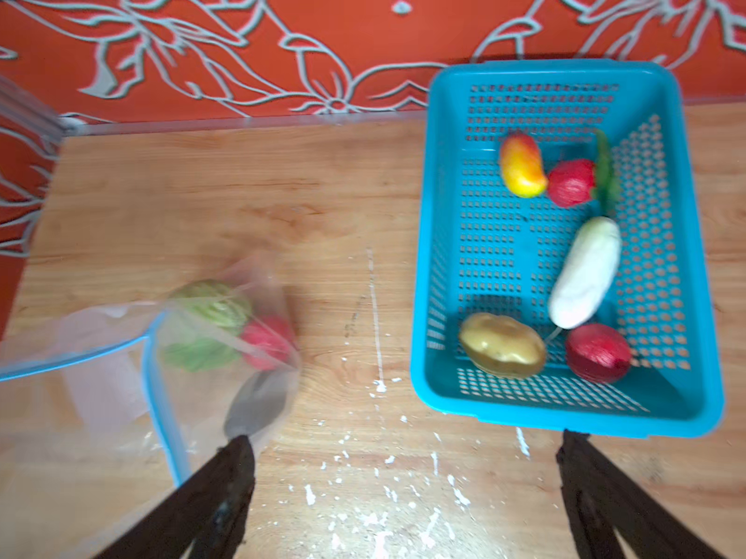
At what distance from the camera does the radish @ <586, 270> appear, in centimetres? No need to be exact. 35 centimetres
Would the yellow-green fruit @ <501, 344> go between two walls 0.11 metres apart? Yep
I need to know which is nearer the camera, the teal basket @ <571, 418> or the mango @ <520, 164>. The teal basket
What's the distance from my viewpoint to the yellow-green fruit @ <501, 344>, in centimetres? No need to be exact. 33 centimetres
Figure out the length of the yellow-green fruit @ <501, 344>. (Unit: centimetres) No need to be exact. 9 centimetres
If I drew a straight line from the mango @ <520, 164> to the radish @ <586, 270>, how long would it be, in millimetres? 144 millimetres
